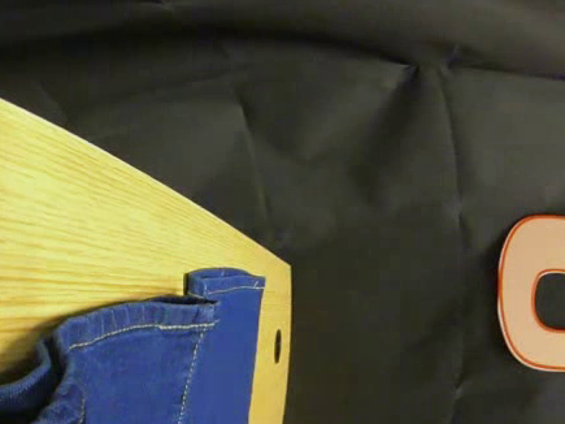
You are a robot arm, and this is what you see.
<question>The spot at (x=226, y=3) vs the spot at (x=378, y=268): is the first one nearer the camera? (Y/N)</question>
<answer>Y.</answer>
<question>Give me the range from the camera to the spot at (x=299, y=390). A rough figure will do. Spell it out.</question>
<answer>Eighty-seven centimetres.</answer>
<question>How far is the spot at (x=379, y=230) from where the picture was taken? A rough figure will do. Spell it out.</question>
<answer>Eighty-seven centimetres.</answer>
<question>How do the spot at (x=108, y=273) and the spot at (x=390, y=291) compare, which is closer to the camera?</question>
<answer>The spot at (x=108, y=273).</answer>
<question>What's the distance from my viewpoint to the spot at (x=83, y=17)? A rough figure will do. Spell it out.</question>
<answer>Fifty-six centimetres.</answer>
